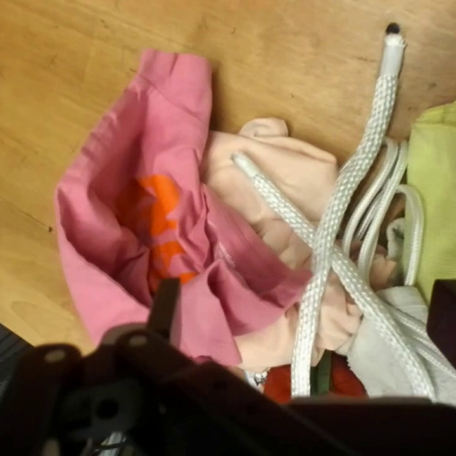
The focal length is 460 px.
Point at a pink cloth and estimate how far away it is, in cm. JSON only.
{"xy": [148, 228], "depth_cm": 39.3}
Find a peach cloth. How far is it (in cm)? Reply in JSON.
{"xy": [300, 166], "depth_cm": 34.3}
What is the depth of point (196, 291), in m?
0.320
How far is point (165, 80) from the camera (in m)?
0.356
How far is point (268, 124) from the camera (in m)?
0.362
